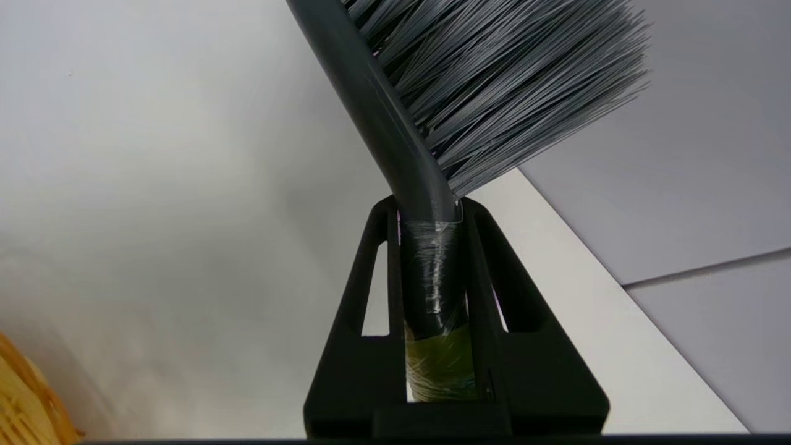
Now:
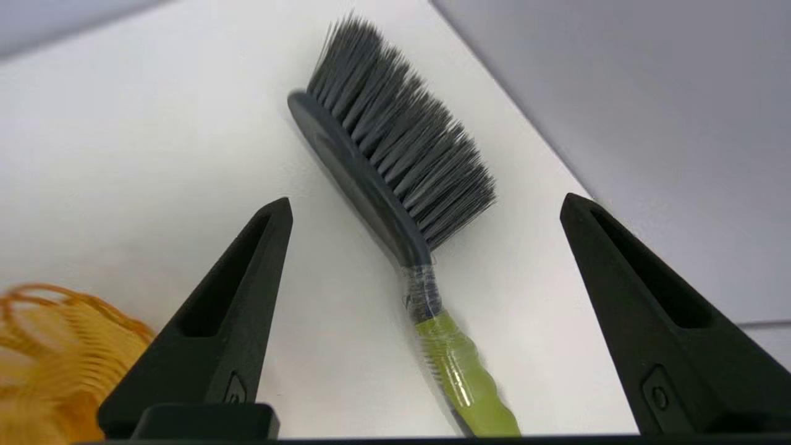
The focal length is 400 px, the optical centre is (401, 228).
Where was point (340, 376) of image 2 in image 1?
[254, 373]
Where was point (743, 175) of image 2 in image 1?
[661, 134]
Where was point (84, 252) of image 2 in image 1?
out of view
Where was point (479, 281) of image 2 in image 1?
hidden
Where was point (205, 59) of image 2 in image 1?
[90, 27]
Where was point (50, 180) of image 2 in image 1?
out of view
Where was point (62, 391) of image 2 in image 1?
out of view
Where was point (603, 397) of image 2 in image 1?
hidden
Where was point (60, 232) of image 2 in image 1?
out of view
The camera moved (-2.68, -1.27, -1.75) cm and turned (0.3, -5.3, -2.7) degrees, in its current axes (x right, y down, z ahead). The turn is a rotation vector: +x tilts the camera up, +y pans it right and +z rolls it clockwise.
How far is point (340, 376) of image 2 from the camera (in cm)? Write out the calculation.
Match in image 1: (254, 373)
Lens distortion: small
Corrected for the turn = (254, 373) rotated by (-0.3, 5.3, 2.7) degrees = (288, 365)
Shift in x = 288 - 340 = -52 px
Pixels from centre = 288 - 401 = -113 px
Depth = (focal length * move right - pixels from centre * move ahead) / shift = (400 * (-2.68) - (-113) * (-1.75)) / (-52) = (-1072 - 197.75) / (-52) = -1269.75 / (-52) = 24.4 cm
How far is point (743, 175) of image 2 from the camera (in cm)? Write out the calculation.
Match in image 1: (661, 134)
Lens distortion: small
Corrected for the turn = (661, 134) rotated by (-0.3, 5.3, 2.7) degrees = (721, 144)
Shift in y = 144 - 175 = -31 px
Pixels from centre = 144 - 228 = -84 px
Depth = (focal length * move down - pixels from centre * move ahead) / shift = (400 * (-1.27) - (-84) * (-1.75)) / (-31) = (-508 - 147) / (-31) = -655 / (-31) = 21.1 cm
